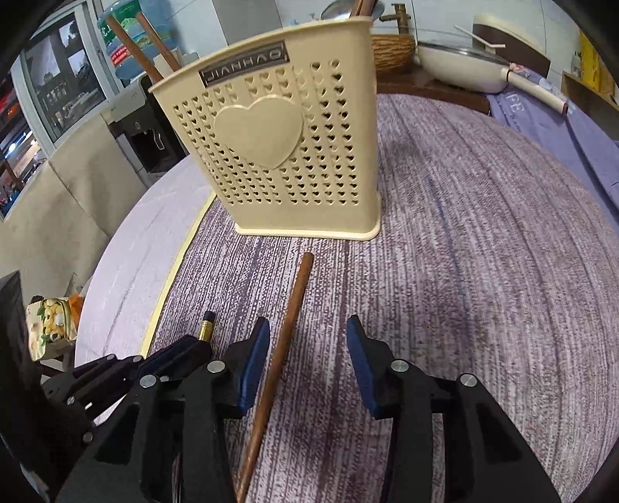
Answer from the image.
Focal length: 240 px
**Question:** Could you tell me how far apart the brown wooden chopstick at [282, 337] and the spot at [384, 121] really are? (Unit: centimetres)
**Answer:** 33.8

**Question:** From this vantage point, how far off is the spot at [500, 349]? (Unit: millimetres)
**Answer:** 110

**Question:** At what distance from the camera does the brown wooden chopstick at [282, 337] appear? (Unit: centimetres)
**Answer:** 15.0

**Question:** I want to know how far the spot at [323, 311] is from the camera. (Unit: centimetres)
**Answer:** 15.8

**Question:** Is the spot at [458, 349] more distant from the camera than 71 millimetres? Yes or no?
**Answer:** Yes.

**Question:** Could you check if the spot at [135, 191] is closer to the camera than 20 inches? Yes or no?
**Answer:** No.

